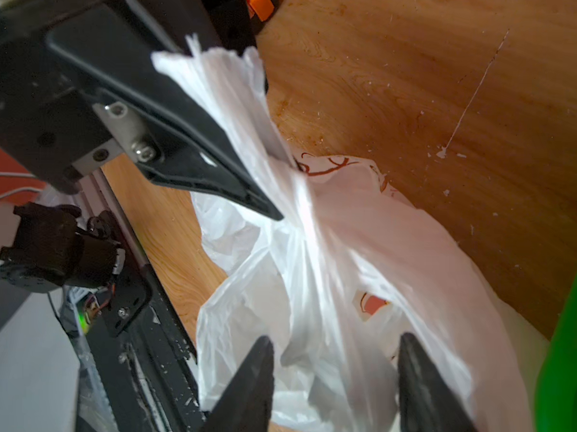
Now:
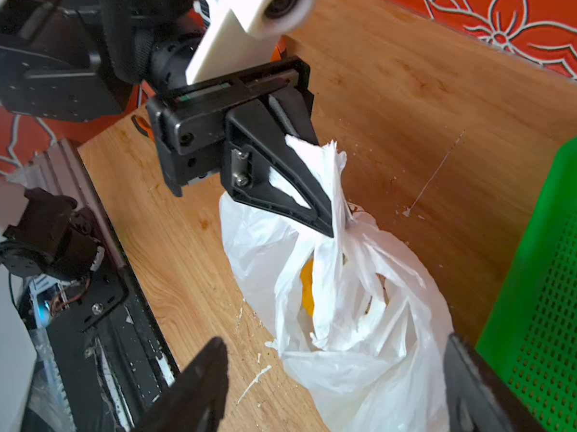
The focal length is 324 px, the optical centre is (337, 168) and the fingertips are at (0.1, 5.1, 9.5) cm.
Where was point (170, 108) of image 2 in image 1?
out of view
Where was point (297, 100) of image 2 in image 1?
out of view
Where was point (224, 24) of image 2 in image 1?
out of view
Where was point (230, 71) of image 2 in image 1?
out of view
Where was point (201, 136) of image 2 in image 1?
[17, 91]
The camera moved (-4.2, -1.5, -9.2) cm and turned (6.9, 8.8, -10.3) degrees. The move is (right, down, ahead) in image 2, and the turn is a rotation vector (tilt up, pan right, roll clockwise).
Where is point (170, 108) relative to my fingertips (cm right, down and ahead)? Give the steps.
Same point in image 1: out of view, so can't triangulate
Depth: about 15.9 cm
Right of the camera: about -8.2 cm
Down from the camera: about -2.7 cm
Offset = (right, down, depth) - fingertips = (-8.2, -2.7, 15.9) - (0.1, 5.1, 9.5) = (-8.3, -7.8, 6.4) cm
Would the fingertips close on that exact spot? no
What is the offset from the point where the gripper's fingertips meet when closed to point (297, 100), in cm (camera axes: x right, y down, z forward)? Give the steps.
Same point in image 1: out of view, so can't triangulate
Depth: about 18.7 cm
Right of the camera: about -2.3 cm
Down from the camera: about -3.7 cm
Offset = (right, down, depth) - fingertips = (-2.3, -3.7, 18.7) - (0.1, 5.1, 9.5) = (-2.4, -8.8, 9.2) cm
Would the fingertips close on that exact spot? no
